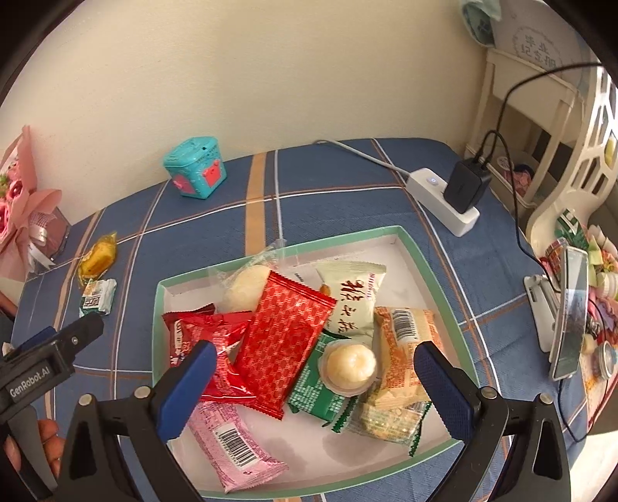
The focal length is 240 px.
- depth excess of point column 347, row 283 over point column 214, row 418: 0.056 meters
- depth excess of point column 287, row 252 over point column 426, row 312: 0.051 meters
- depth excess of point column 362, row 265 over point column 387, row 370: 0.044 meters
- distance from point column 287, row 252 to point column 333, row 154: 0.247 meters
- Euclidean distance point column 387, row 370 to point column 347, row 283: 0.084 meters
- point column 333, row 154 z distance from camera: 0.393 meters
- point column 426, row 312 / point column 362, row 265 distance: 0.075 meters
